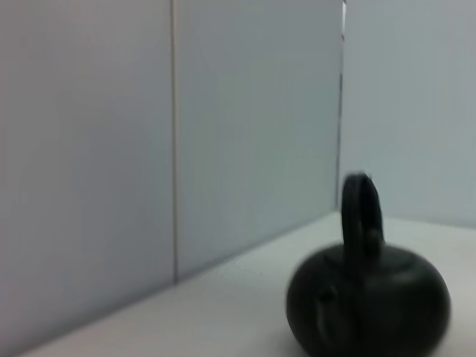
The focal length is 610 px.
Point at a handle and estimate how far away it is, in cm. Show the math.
Location: (361, 217)
Edges: (358, 173), (365, 266)
Size in pixels = sqrt((365 - 358)^2 + (266 - 173)^2) = 93 px
True size: about 7.4 cm
Distance from the camera = focal length * true size / size in pixels = 610 * 7.4 / 93 = 48.5 cm
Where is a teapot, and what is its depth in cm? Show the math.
Location: (368, 303)
Edges: (314, 253), (447, 325)
Size in pixels = sqrt((447 - 314)^2 + (325 - 253)^2) = 151 px
True size: about 11.6 cm
Distance from the camera = focal length * true size / size in pixels = 610 * 11.6 / 151 = 46.9 cm
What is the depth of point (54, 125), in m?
0.53
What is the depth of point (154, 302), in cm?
63.3
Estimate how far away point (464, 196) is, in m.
0.92
